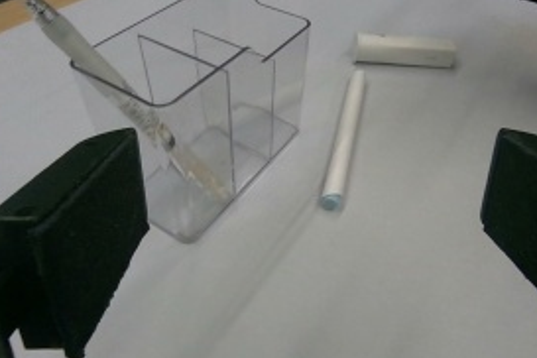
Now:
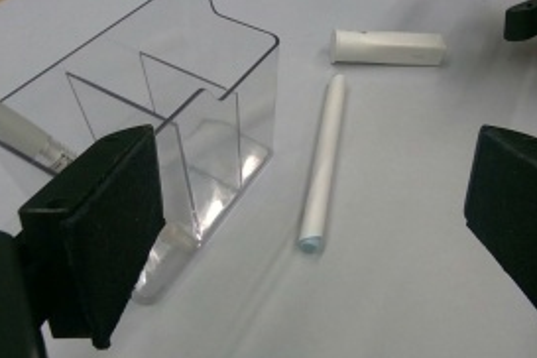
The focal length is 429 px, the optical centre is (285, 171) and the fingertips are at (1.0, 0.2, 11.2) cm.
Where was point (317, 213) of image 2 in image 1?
[338, 175]
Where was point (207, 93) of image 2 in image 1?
[251, 54]
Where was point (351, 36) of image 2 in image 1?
[371, 38]
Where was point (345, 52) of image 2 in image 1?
[365, 52]
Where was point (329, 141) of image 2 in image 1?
[350, 121]
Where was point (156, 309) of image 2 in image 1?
[194, 248]
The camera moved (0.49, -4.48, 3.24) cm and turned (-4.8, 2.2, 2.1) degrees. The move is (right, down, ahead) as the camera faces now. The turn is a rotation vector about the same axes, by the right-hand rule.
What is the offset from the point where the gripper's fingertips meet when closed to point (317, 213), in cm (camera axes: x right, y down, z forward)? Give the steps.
Same point in image 1: (338, 175)
Lens distortion: small
Without the rotation = (338, 175) rotated by (4.8, -2.2, -2.1) degrees = (321, 137)
Shift in y = 137 - 213 = -76 px
Pixels from centre = 137 - 171 = -34 px
Depth = (focal length · move down - pixels from centre · move ahead) / shift = (429 · (-4.48) - (-34) · 3.24) / (-76) = (-1921.92 - (-110.16)) / (-76) = -1811.76 / (-76) = 23.8 cm
Right of the camera = (x - centre x) · depth / focal length = (317 - 285) · 23.8 / 429 = 1.8 cm
Down from the camera = (y - centre y) · depth / focal length = (213 - 171) · 23.8 / 429 = 2.3 cm
From the fingertips = (right, down, depth) - fingertips = (1.8, 2.3, 23.8) - (1.0, 0.2, 11.2) = (0.8, 2.1, 12.6) cm
Would the fingertips close on that exact spot? no
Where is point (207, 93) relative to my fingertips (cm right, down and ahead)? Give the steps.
Same point in image 1: (251, 54)
Lens distortion: small
Without the rotation = (251, 54) rotated by (4.8, -2.2, -2.1) degrees = (228, 16)
Shift in y = 16 - 93 = -77 px
Pixels from centre = 16 - 171 = -155 px
Depth = (focal length · move down - pixels from centre · move ahead) / shift = (429 · (-4.48) - (-155) · 3.24) / (-77) = (-1921.92 - (-502.2)) / (-77) = -1419.72 / (-77) = 18.4 cm
Right of the camera = (x - centre x) · depth / focal length = (207 - 285) · 18.4 / 429 = -3.3 cm
Down from the camera = (y - centre y) · depth / focal length = (93 - 171) · 18.4 / 429 = -3.3 cm
From the fingertips = (right, down, depth) - fingertips = (-3.3, -3.3, 18.4) - (1.0, 0.2, 11.2) = (-4.3, -3.5, 7.2) cm
Would the fingertips close on that exact spot? no
